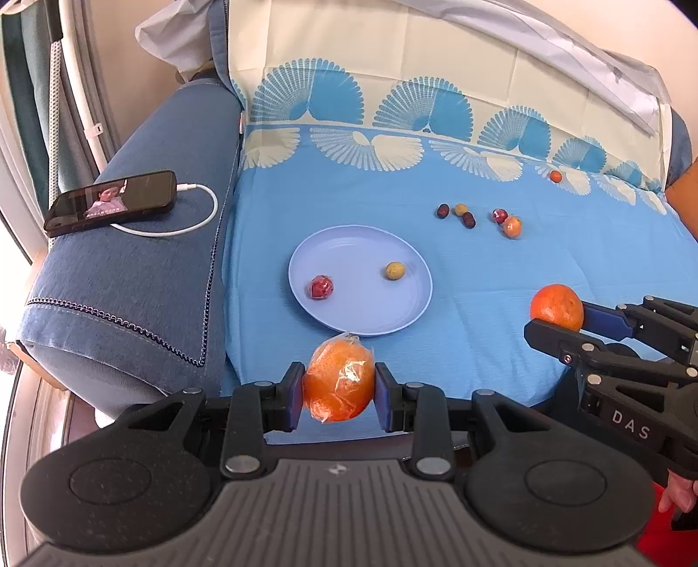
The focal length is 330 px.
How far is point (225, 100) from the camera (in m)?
0.574
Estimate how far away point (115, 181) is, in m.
0.304
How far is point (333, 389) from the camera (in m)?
0.130
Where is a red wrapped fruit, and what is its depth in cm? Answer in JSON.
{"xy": [322, 287], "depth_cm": 42.4}
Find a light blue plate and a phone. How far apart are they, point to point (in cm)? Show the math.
Light blue plate: pixel (392, 305), depth ≈ 43.8 cm
Phone: pixel (113, 201), depth ≈ 28.2 cm
Difference across the image ≈ 34.0 cm
Depth difference = 43.8 − 28.2 = 15.6 cm
Distance = √(difference across the image² + depth difference²) = √(34.0² + 15.6²) = 37.4 cm
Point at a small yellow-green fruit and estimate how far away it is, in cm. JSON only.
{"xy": [395, 270], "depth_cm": 45.9}
